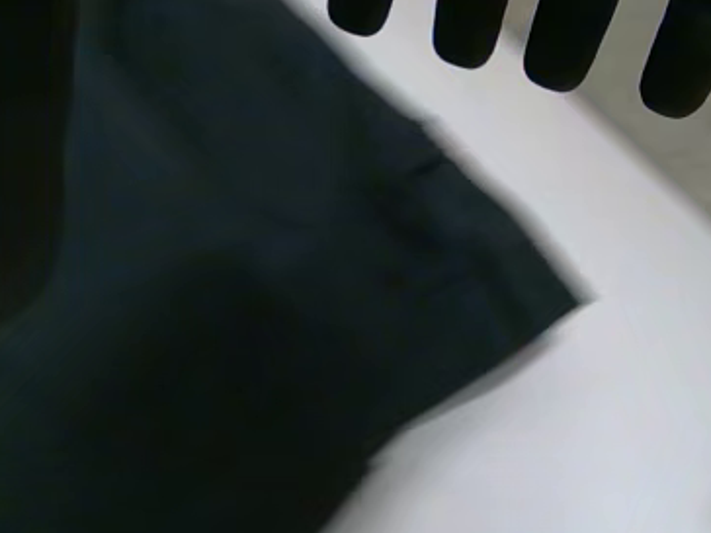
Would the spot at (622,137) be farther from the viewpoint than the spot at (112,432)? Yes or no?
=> yes
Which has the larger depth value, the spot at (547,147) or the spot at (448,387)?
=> spot at (547,147)
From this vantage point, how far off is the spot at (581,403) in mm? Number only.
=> 369
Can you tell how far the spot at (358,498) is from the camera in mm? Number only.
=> 262
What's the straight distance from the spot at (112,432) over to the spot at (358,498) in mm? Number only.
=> 86
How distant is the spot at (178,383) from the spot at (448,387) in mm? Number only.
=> 122
